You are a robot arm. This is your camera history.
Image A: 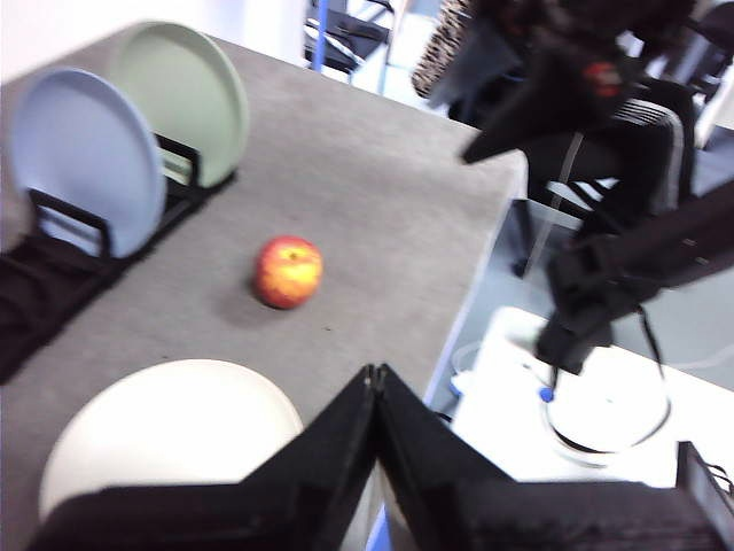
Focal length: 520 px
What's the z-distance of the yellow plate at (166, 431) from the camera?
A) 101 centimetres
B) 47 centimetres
B
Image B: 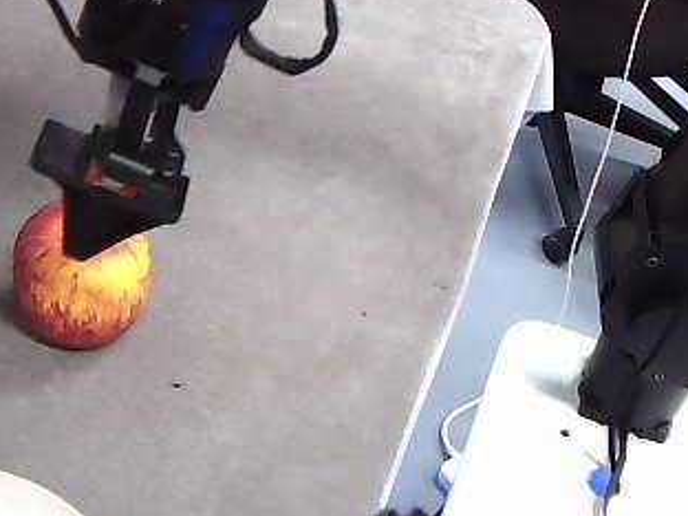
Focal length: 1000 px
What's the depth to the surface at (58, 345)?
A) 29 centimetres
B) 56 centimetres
B
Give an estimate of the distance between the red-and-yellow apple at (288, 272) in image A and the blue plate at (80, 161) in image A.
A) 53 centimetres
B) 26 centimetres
B
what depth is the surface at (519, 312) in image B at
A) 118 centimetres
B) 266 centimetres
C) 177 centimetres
C
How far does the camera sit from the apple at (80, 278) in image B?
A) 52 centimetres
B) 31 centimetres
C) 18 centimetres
A
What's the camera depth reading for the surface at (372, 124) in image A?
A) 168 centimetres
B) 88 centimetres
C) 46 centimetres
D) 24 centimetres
B
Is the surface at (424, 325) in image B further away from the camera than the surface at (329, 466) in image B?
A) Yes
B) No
A
